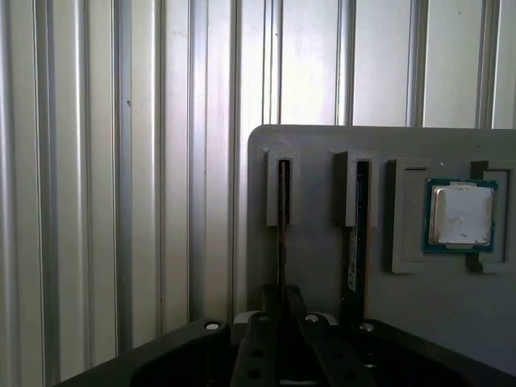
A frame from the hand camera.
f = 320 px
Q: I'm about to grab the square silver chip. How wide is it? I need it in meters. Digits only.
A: 0.032
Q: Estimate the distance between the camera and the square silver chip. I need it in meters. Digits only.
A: 0.157
